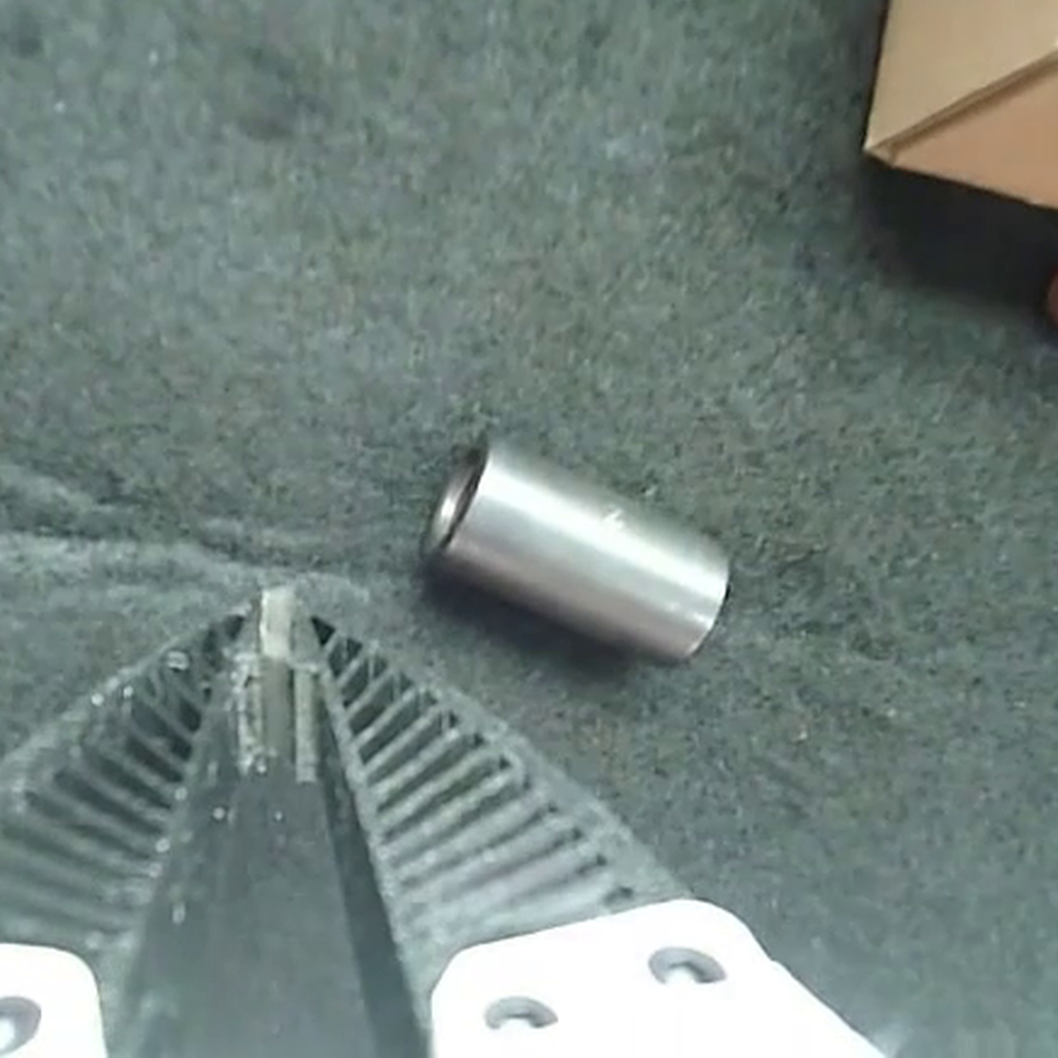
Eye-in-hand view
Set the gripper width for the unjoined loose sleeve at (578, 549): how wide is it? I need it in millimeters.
17 millimeters

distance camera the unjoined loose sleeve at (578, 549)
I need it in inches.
5.0 inches

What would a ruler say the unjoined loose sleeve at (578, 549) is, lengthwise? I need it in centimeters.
3.5 centimeters

